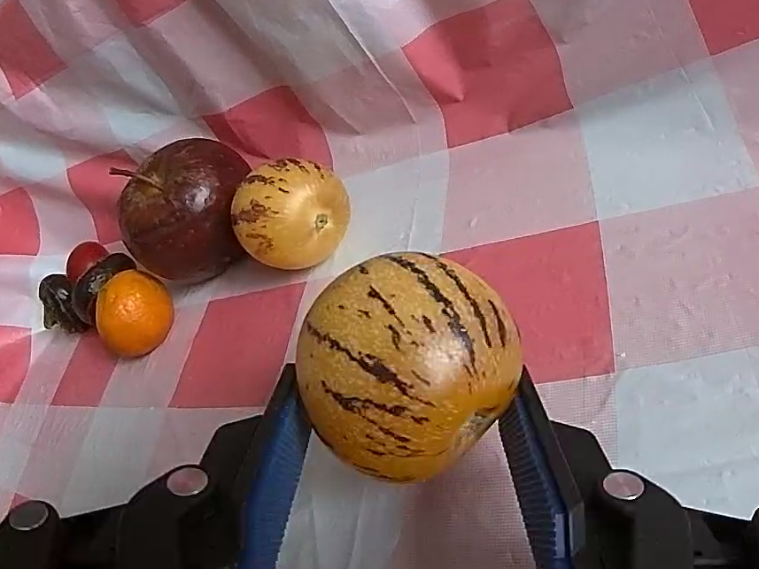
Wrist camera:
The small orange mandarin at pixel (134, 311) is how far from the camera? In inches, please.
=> 9
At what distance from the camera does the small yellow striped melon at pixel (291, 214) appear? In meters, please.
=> 0.20
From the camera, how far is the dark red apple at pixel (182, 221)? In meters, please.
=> 0.21
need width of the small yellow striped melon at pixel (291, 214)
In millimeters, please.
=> 46
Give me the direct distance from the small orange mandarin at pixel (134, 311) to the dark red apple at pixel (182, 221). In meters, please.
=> 0.05
